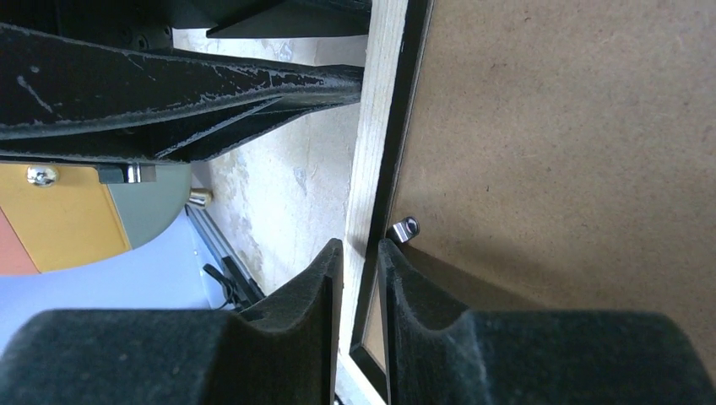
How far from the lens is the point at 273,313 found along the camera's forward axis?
0.245 ft

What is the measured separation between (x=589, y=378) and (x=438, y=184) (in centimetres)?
9.1

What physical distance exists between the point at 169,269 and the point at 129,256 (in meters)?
0.070

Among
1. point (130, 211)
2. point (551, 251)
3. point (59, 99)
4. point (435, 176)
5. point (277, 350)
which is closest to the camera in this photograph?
point (277, 350)

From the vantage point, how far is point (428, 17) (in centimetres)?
10.1

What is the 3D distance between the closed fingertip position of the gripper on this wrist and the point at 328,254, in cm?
3.0

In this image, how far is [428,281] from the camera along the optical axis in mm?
98

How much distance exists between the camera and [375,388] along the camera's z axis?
0.185 meters

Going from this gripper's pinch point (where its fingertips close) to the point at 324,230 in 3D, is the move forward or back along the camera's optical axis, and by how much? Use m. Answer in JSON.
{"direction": "forward", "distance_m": 0.070}

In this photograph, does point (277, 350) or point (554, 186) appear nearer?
point (277, 350)

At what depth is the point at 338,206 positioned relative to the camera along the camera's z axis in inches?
7.77

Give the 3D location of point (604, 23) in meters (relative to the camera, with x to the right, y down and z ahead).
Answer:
(0.046, -0.036, 0.070)

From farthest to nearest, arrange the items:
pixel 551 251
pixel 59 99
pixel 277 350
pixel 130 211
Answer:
pixel 130 211 > pixel 551 251 > pixel 59 99 > pixel 277 350

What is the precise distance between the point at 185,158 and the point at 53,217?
29.4 cm

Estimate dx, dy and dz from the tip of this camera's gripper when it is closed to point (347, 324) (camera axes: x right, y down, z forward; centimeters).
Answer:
(-0.7, 4.3, 3.4)

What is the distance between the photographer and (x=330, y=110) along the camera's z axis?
0.579 feet

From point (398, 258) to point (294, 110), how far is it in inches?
2.58

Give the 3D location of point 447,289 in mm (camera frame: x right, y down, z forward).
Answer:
(29, 28, 129)

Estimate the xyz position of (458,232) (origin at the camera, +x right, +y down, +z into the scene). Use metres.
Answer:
(0.030, 0.008, 0.117)

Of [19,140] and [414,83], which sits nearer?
[19,140]

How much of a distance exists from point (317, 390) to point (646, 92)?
0.087 meters

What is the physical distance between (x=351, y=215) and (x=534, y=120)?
82 millimetres

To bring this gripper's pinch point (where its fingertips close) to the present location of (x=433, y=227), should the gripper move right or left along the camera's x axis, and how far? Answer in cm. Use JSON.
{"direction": "right", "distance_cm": 2.5}

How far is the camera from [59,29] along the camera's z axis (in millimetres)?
94

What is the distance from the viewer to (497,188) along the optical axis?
0.100 metres

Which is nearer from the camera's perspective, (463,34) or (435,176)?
(463,34)

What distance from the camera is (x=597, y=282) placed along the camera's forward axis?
86 mm
